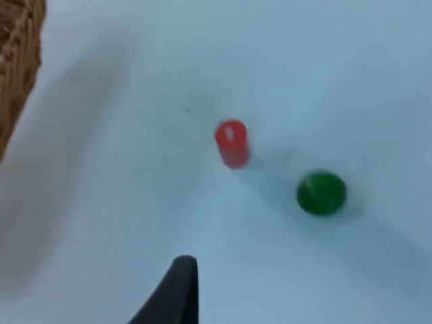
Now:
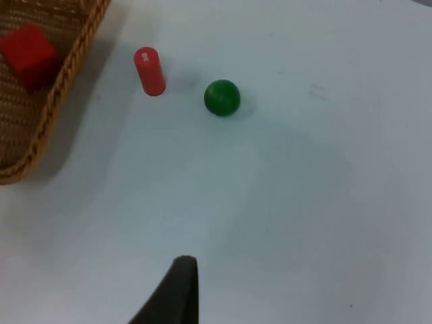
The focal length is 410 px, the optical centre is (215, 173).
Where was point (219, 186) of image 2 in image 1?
[299, 311]
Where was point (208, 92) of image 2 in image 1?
[304, 185]
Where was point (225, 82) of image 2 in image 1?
[327, 175]
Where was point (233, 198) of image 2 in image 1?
out of view
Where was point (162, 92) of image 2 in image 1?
[244, 165]
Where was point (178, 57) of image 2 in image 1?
[270, 117]
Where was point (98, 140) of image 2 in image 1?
[158, 216]
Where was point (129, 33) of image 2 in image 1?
[213, 74]
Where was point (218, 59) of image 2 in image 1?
[322, 126]
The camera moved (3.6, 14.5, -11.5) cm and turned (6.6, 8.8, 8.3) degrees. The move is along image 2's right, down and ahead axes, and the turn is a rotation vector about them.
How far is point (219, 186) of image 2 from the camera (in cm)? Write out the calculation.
In image 1: (299, 311)
Lens distortion: small
Without the rotation = (299, 311) rotated by (-6.6, -8.8, -8.3) degrees = (260, 352)
Disparity in y = 352 - 186 = 166 px
Pixels from centre = 352 - 173 = 179 px
Depth = (focal length * move down - pixels from centre * move ahead) / disparity = (410 * 14.5 - 179 * (-11.5)) / 166 = (5945 - (-2058.5)) / 166 = 8003.5 / 166 = 48.2 cm
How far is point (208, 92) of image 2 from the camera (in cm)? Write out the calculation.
In image 1: (304, 185)
Lens distortion: small
Without the rotation = (304, 185) rotated by (-6.6, -8.8, -8.3) degrees = (244, 223)
Disparity in y = 223 - 92 = 131 px
Pixels from centre = 223 - 173 = 50 px
Depth = (focal length * move down - pixels from centre * move ahead) / disparity = (410 * 14.5 - 50 * (-11.5)) / 131 = (5945 - (-575)) / 131 = 6520 / 131 = 49.8 cm
